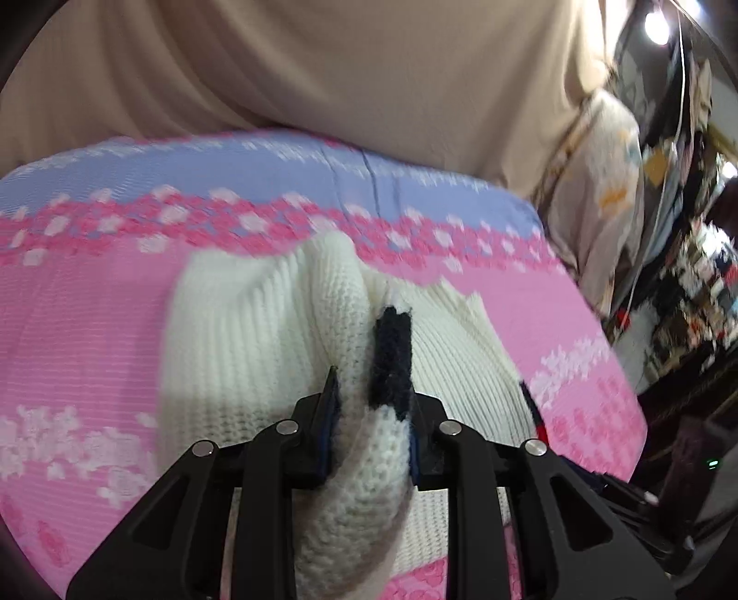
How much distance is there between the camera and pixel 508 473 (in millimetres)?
62

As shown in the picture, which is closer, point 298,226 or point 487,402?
point 487,402

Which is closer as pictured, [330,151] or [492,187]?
[330,151]

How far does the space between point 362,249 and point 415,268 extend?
0.073 metres

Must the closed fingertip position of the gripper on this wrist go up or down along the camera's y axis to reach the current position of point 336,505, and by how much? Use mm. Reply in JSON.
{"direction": "down", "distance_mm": 26}

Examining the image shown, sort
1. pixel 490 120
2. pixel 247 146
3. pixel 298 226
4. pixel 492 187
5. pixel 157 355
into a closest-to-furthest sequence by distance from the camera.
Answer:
pixel 157 355 → pixel 298 226 → pixel 247 146 → pixel 490 120 → pixel 492 187

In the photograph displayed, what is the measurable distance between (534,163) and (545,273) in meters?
0.349

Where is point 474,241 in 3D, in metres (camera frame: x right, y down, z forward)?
(0.193, -0.105, 0.477)

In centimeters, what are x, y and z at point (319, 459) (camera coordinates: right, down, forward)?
(-1.3, 4.4, 6.9)

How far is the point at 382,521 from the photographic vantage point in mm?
68

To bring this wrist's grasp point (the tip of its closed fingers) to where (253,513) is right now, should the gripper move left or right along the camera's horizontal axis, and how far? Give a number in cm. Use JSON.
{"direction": "left", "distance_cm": 2.5}

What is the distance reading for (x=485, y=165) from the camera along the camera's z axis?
1.994 ft

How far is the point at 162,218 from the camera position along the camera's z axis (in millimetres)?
263

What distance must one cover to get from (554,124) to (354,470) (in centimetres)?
90.4

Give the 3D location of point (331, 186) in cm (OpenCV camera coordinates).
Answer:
(-5.6, -17.9, 42.1)

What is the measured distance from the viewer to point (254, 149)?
15.42 inches

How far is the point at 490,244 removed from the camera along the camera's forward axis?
499 mm

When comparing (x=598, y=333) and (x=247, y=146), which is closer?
(x=247, y=146)

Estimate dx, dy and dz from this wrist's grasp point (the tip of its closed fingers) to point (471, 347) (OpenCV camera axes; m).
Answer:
(0.100, 0.010, 0.126)

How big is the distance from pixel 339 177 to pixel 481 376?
0.377 meters

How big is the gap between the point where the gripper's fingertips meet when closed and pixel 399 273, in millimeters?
225

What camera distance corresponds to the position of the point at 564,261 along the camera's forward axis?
61.0 cm

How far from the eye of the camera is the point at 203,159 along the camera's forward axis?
344 mm

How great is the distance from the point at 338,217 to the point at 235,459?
0.348 m

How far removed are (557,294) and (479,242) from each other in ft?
0.684

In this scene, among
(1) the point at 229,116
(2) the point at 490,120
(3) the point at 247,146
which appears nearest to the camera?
(3) the point at 247,146

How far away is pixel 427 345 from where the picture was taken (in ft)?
0.813
